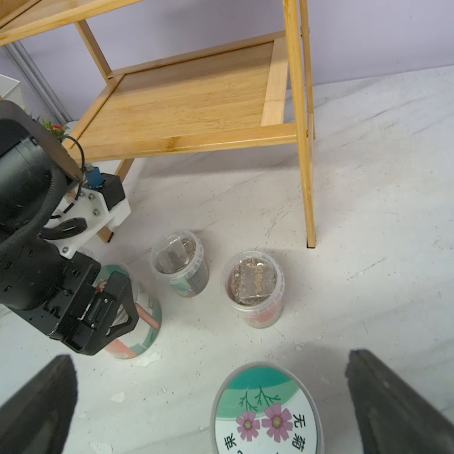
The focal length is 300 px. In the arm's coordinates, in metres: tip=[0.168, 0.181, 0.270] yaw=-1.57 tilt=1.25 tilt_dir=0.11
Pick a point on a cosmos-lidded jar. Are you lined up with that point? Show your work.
Cosmos-lidded jar: pixel (269, 418)
Spot straight below the gripper: (290, 448)
Offset right in the picture: about -0.013 m
Offset up in the picture: about 0.017 m
Picture right, in the arm's axes = (cos(yaw), sin(yaw)) = (cos(-1.57), sin(-1.57)) = (0.001, -1.000)
Picture up, in the arm's axes = (-sin(yaw), cos(yaw)) = (1.000, 0.001)
Move = offset right * picture right + offset up * picture up = -0.013 * (0.001, -1.000) + 0.017 * (1.000, 0.001) = (0.017, 0.013) m
New position = tip + move = (0.168, 0.181) + (0.017, 0.013) = (0.185, 0.194) m
Length of the move = sqrt(0.017^2 + 0.013^2) = 0.021 m
Lined up (within 0.02 m)? 0.021 >= 0.02, so no
